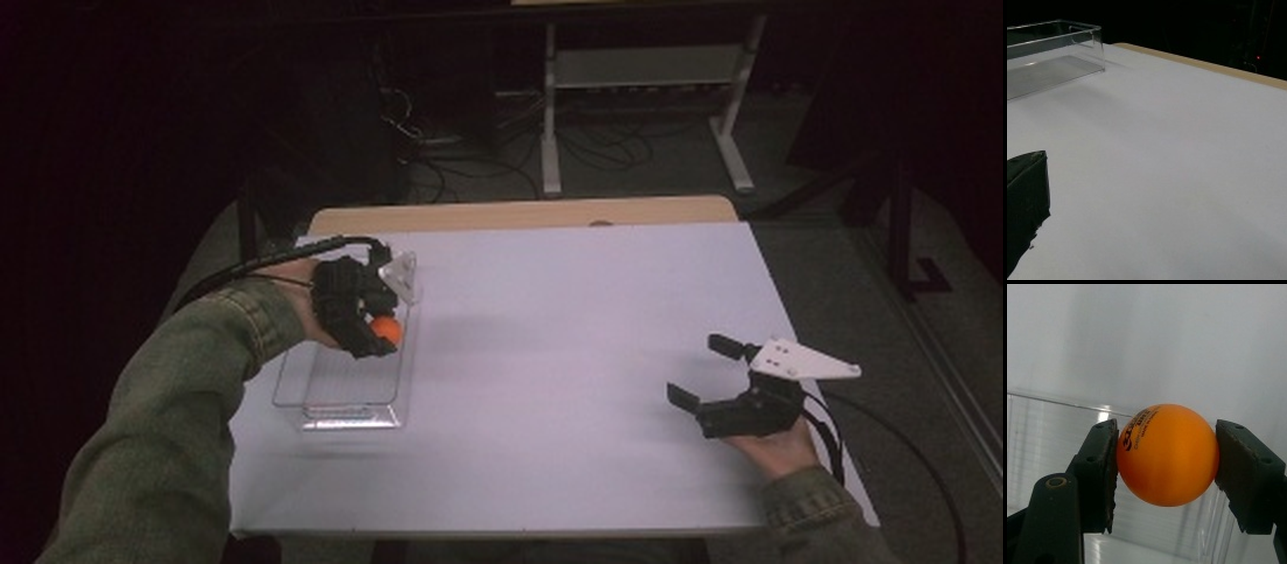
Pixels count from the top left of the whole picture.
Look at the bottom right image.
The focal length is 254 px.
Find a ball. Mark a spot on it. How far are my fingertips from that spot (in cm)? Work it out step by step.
Where the fingertips would meet: pixel (1166, 441), depth ≈ 11.4 cm
Ball: pixel (1167, 455), depth ≈ 7.5 cm
Forward = object depth - fingertip depth = 7.5 - 11.4 = -3.9 cm
Right of the fingertips ≈ -0.3 cm
Down from the fingertips ≈ 0.2 cm
Total distance = sqrt(forward^2 + right^2 + down^2) = sqrt((-3.9)^2 + (-0.3)^2 + 0.2^2) = 3.9 cm
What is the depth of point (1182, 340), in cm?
25.0
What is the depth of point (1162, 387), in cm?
26.0
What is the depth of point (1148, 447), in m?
0.076
